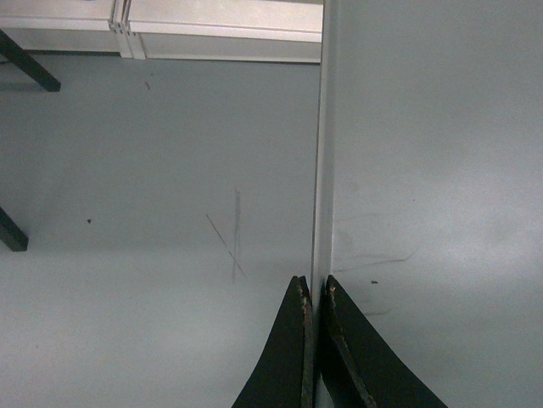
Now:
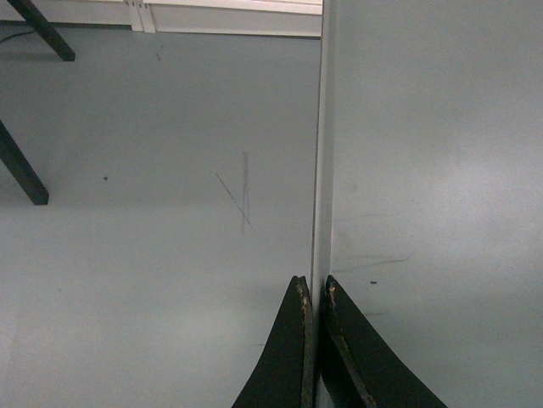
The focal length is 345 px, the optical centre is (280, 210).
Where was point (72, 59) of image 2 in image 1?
[57, 89]
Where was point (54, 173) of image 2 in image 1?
[35, 216]
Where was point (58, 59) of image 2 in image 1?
[41, 90]
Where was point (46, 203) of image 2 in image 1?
[25, 249]
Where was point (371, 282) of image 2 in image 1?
moved
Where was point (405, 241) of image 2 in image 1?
moved
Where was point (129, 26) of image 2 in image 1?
[117, 53]
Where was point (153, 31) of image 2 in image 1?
[142, 57]
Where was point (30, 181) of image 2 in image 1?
[7, 229]
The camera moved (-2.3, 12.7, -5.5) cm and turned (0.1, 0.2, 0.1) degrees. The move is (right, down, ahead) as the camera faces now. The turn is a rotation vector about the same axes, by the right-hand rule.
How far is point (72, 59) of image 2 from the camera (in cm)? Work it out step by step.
In image 1: (57, 89)
Lens distortion: small
Corrected for the turn = (57, 89) rotated by (-0.1, -0.2, -0.1) degrees = (55, 90)
Disparity in y = 90 − 59 = 31 px
Pixels from centre = 90 − 210 = -120 px
Depth = (focal length × move down − pixels from centre × move ahead) / disparity = (345 × 12.7 − (-120) × (-5.5)) / 31 = (4381.5 − 660) / 31 = 3721.5 / 31 = 120.0 cm
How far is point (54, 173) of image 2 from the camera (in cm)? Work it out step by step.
In image 1: (35, 216)
Lens distortion: small
Corrected for the turn = (35, 216) rotated by (-0.1, -0.2, -0.1) degrees = (33, 217)
Disparity in y = 217 − 173 = 44 px
Pixels from centre = 217 − 210 = 7 px
Depth = (focal length × move down − pixels from centre × move ahead) / disparity = (345 × 12.7 − 7 × (-5.5)) / 44 = (4381.5 − (-38.5)) / 44 = 4420 / 44 = 100.5 cm
